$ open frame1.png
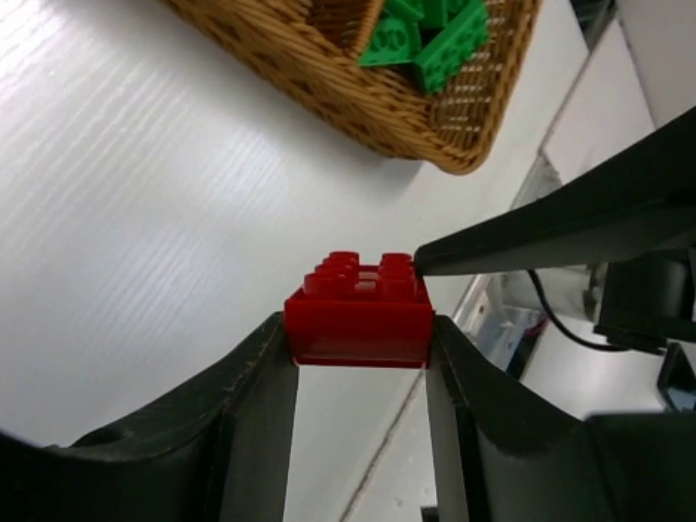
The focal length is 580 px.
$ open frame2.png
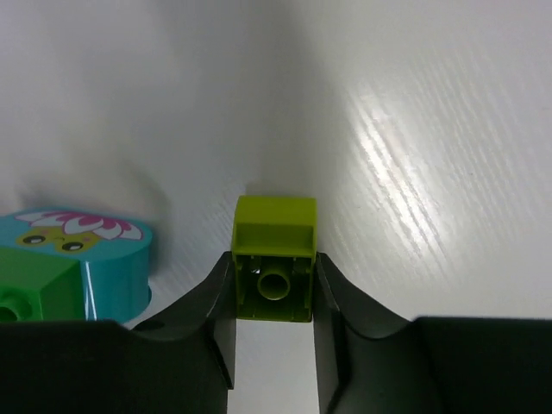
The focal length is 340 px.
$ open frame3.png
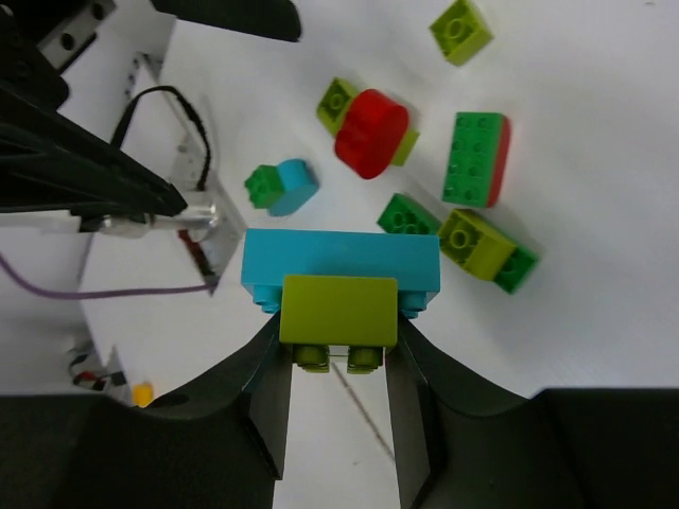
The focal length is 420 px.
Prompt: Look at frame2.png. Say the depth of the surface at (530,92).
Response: 0.120 m.

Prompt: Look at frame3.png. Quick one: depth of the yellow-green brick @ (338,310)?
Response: Somewhere near 0.115 m.

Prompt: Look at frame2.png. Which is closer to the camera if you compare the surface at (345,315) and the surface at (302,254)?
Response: That would be the surface at (345,315).

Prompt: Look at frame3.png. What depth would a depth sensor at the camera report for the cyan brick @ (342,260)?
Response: I'd estimate 0.134 m.

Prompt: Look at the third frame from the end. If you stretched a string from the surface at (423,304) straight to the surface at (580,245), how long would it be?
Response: I'd say 0.042 m.

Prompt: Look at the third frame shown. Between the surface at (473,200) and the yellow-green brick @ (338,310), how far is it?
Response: It comes to 0.201 m.

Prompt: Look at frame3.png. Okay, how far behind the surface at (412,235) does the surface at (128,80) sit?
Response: That's about 0.604 m.

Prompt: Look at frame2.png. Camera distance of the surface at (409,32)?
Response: 0.116 m or so.

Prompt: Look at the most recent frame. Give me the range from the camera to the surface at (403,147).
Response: I'd say 0.341 m.

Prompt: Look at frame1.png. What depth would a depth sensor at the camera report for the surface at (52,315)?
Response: Close to 0.274 m.

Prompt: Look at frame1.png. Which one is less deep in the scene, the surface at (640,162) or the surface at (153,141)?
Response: The surface at (640,162), it seems.

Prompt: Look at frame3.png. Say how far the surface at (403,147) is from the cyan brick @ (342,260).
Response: The distance is about 0.232 m.

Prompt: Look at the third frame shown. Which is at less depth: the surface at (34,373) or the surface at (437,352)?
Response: That would be the surface at (437,352).

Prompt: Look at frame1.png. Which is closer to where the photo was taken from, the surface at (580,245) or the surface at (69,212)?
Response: It looks like the surface at (580,245) is nearer.

